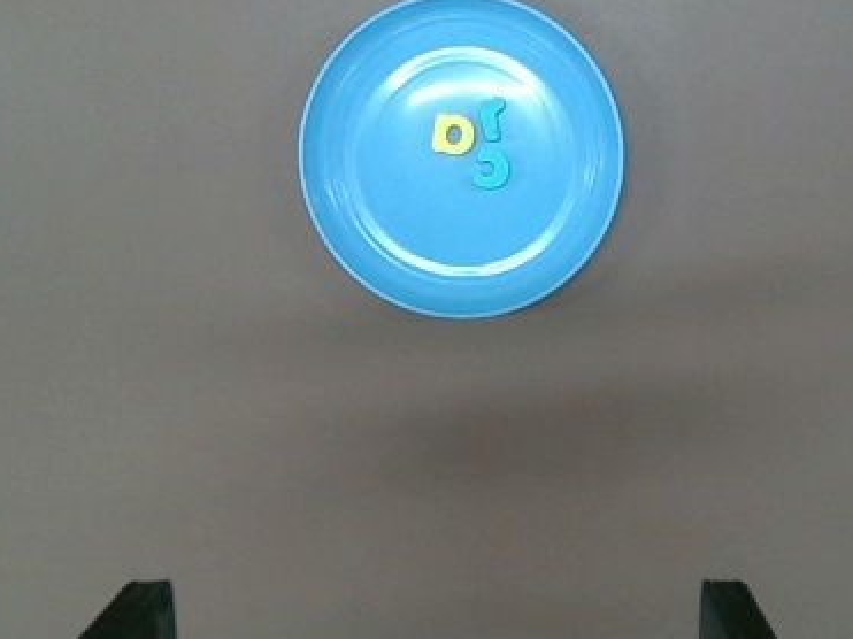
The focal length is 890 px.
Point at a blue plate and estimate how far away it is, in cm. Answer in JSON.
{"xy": [460, 132], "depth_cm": 56.0}
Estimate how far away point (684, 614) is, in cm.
60.9
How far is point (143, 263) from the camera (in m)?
0.591
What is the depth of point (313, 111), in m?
0.547
